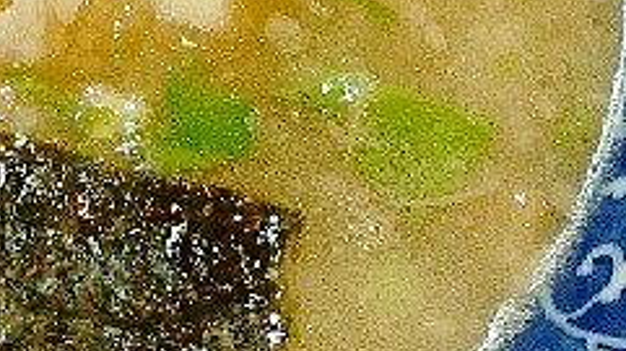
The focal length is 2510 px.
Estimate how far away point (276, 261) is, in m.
0.28
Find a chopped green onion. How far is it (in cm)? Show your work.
Location: (401, 133)
Edges: (300, 84), (474, 170)
Size in pixels = sqrt((474 - 300)^2 + (170 - 84)^2) = 194 px
True size: about 2.2 cm
Depth = focal length * true size / size in pixels = 2510 * 2.2 / 194 = 28.5 cm
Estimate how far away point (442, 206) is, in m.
0.28
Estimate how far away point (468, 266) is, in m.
0.28
